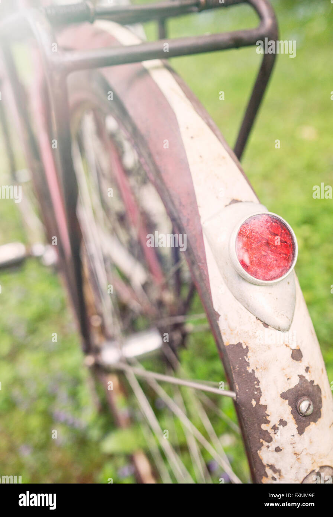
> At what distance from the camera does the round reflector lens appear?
About 32.4 centimetres.
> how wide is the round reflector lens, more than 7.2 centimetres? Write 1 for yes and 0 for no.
0
